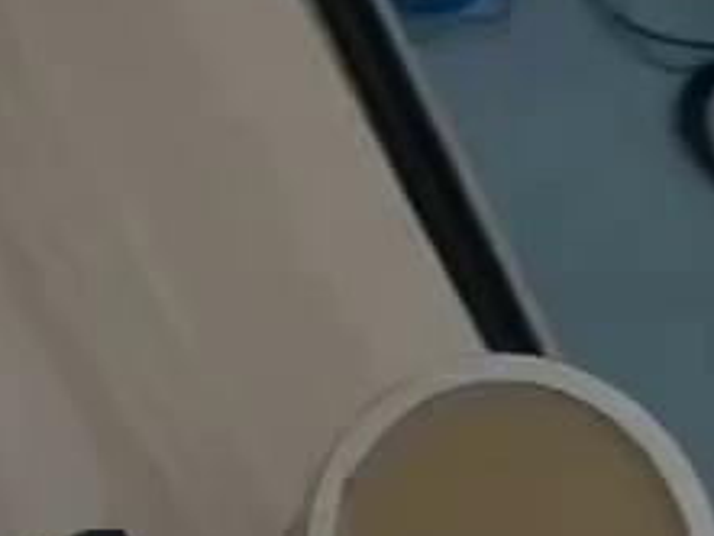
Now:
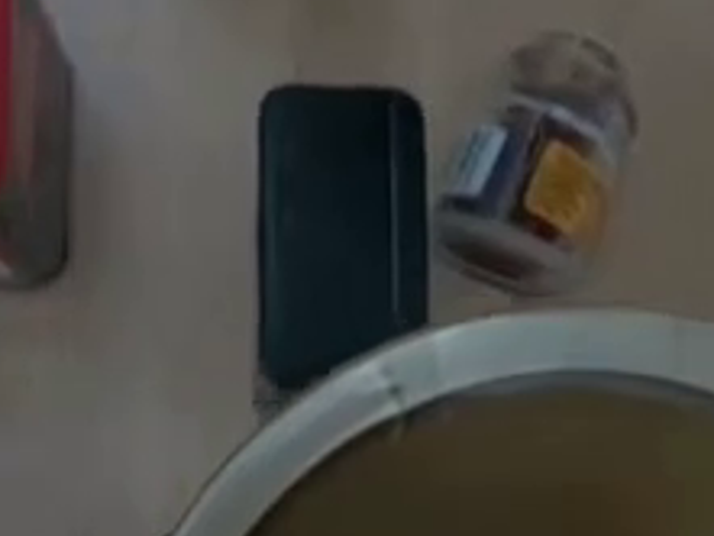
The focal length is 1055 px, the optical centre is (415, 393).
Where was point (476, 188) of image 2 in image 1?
out of view
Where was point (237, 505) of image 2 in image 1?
moved
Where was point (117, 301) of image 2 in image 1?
out of view
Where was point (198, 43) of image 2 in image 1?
out of view
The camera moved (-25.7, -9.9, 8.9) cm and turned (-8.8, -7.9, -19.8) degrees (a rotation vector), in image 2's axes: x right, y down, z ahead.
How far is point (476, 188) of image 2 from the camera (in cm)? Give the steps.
Same point in image 1: out of view, so can't triangulate
Depth ~ 24.6 cm
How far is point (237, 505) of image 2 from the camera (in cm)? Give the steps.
Same point in image 1: it moved, so can't triangulate
Depth ~ 6.2 cm
